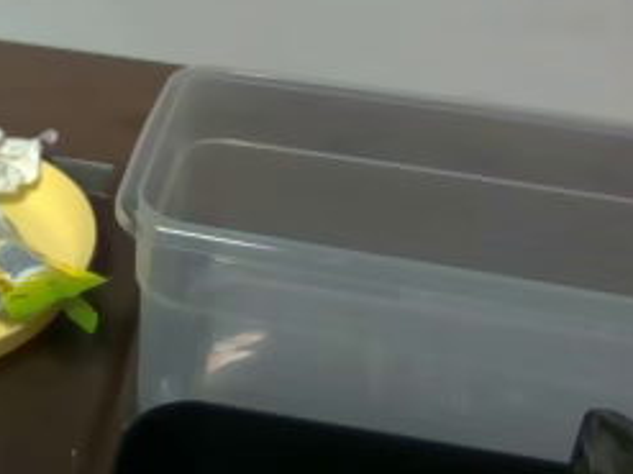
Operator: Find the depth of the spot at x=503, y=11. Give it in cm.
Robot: 58.0 cm or so.
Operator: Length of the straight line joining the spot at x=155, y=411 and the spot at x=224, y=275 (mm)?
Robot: Somewhere around 53 mm.
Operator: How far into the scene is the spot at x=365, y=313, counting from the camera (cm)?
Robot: Depth: 26.5 cm.
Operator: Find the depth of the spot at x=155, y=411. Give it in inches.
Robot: About 10.7 in.
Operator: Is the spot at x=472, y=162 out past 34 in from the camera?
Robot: no
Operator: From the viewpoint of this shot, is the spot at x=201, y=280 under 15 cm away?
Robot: no
